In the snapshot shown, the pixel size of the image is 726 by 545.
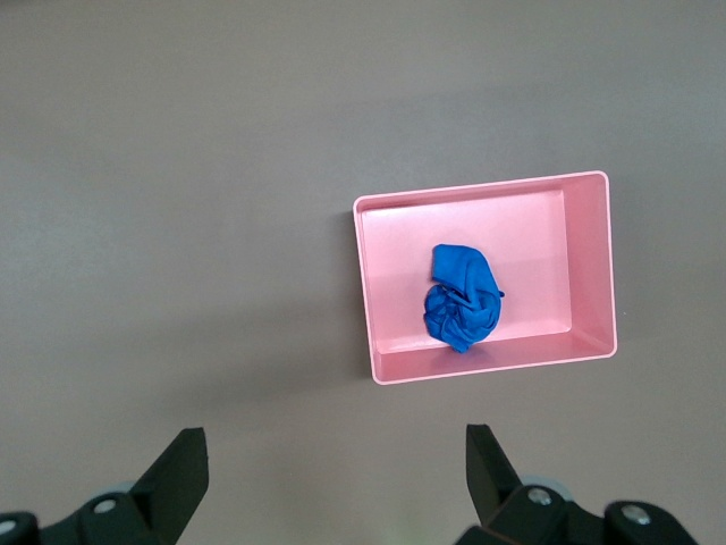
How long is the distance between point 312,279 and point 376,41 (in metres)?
0.35

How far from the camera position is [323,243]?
639 millimetres

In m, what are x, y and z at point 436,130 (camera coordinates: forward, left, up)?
(0.624, -0.100, 0.205)

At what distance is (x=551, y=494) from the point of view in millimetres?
104

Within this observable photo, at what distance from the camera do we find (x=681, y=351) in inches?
26.33

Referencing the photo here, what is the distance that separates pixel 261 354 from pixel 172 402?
0.15 meters

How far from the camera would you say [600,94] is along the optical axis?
62.4 centimetres

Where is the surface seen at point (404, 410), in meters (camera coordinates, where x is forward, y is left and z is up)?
(0.670, -0.059, -0.208)

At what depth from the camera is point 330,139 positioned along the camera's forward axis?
62.3cm

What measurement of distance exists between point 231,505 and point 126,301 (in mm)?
355

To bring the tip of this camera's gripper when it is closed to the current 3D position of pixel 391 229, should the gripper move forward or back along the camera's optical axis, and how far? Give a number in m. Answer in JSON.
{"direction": "forward", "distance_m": 0.475}

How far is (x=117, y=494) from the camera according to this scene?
0.11 metres

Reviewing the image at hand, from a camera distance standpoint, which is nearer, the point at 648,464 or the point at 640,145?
the point at 640,145

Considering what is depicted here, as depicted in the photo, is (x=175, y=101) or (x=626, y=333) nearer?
(x=175, y=101)

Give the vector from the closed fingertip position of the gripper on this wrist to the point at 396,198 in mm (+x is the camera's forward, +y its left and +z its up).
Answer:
(392, -50, 156)

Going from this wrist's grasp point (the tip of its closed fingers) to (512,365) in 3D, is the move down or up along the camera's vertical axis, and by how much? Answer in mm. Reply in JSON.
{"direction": "down", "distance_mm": 61}

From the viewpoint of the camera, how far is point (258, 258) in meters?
0.64

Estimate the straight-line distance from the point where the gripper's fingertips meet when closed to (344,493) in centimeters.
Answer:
59.2

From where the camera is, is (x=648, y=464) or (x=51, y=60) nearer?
(x=51, y=60)

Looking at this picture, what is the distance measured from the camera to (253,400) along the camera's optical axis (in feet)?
2.17

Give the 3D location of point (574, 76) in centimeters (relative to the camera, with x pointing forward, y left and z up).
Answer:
(62.0, -29.8, 28.2)

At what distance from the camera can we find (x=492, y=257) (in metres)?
0.65

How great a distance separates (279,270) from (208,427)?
26.6 centimetres

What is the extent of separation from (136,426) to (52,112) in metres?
0.47

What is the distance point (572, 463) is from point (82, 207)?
0.83m
